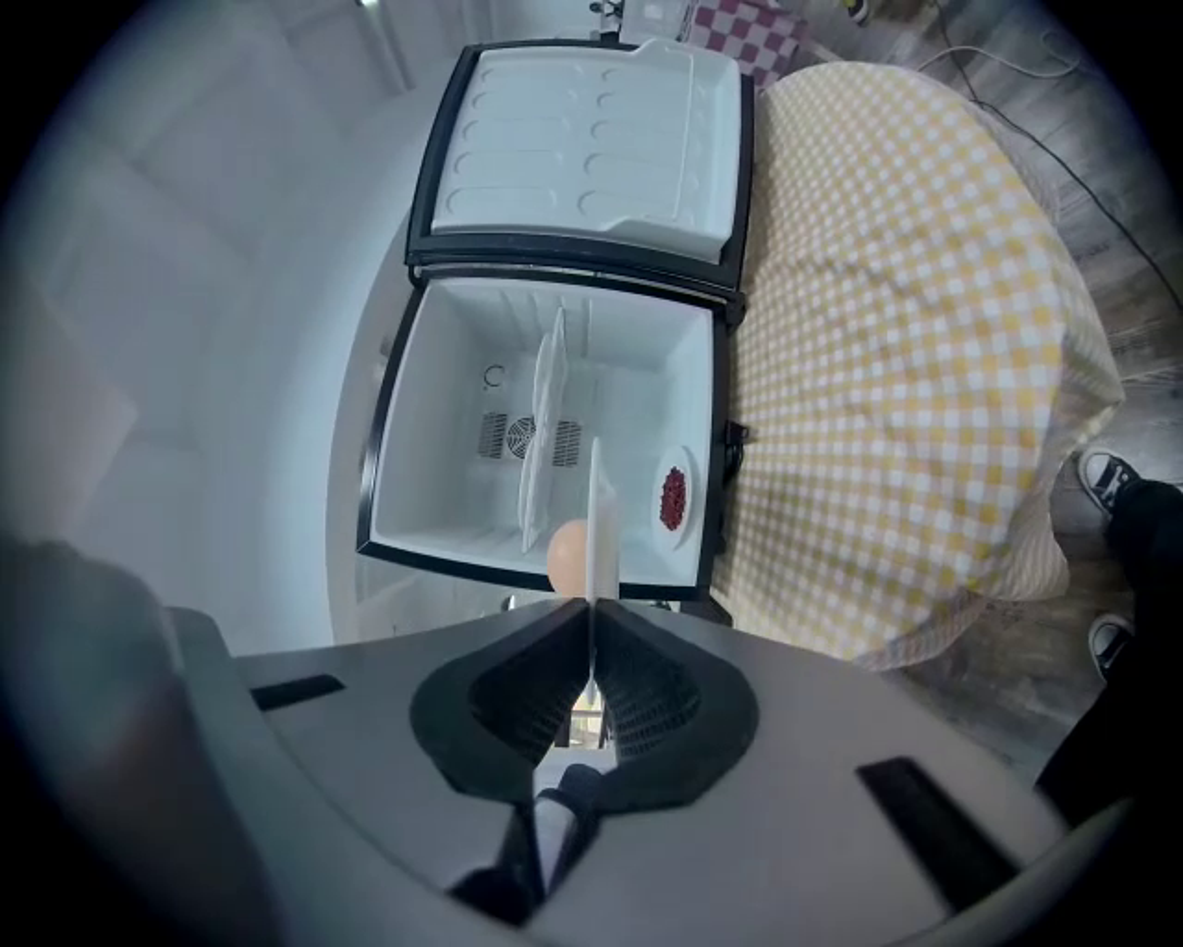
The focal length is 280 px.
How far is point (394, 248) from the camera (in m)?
1.15
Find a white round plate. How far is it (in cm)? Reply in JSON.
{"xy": [675, 455], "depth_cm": 39.8}
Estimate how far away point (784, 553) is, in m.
0.25
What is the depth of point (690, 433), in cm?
37.1
